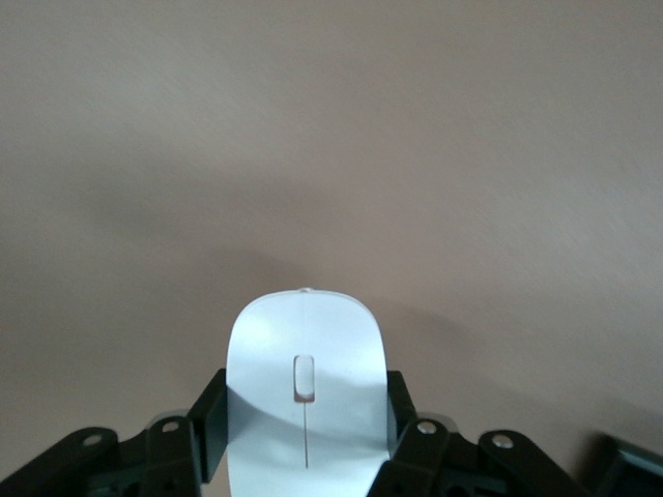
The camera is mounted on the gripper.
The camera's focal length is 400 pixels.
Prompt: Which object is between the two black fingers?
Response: A white computer mouse

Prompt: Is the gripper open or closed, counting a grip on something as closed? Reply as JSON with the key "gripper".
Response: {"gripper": "closed"}

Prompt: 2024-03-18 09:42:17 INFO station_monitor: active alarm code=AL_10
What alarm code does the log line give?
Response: The alarm code is AL_10.

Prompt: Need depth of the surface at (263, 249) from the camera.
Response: 214 millimetres

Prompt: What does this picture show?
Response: A white computer mouse sits between the black fingers of a gripper, in front of a plain beige-grey surface.

